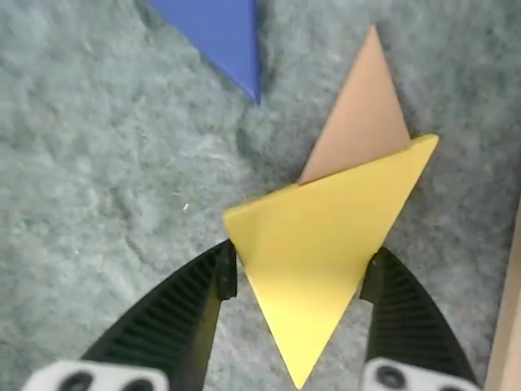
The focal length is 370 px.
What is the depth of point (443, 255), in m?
0.123
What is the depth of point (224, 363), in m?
0.140
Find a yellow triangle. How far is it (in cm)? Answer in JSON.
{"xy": [326, 221], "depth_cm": 11.3}
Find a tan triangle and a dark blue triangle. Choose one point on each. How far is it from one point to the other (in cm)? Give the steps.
Tan triangle: pixel (362, 114), depth ≈ 10.9 cm
Dark blue triangle: pixel (216, 33), depth ≈ 10.3 cm
Offset across the image ≈ 4.8 cm
Depth offset = 10.9 - 10.3 = 0.6 cm
Straight-line distance = √(offset across the image² + depth offset²) = √(4.8² + 0.6²) = 4.8 cm
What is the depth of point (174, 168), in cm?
12.3
